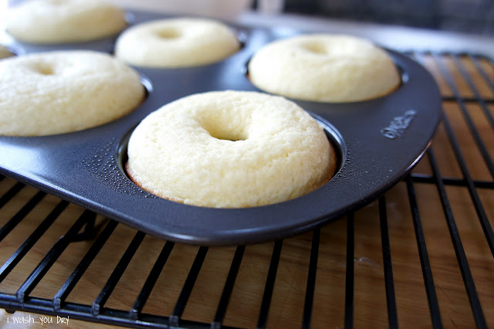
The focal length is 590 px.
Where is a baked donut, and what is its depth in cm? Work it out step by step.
Position in the image: (229, 150)
Edges: (127, 150), (333, 150)
Apparent span = 333 - 127 = 206 px
Physical span ≈ 8.1 cm
Distance from the camera = focal length × physical span / apparent span = 590 × 8.1 / 206 = 23.2 cm
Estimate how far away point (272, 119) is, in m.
0.25
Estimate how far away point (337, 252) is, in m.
0.24
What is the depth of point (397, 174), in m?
0.23
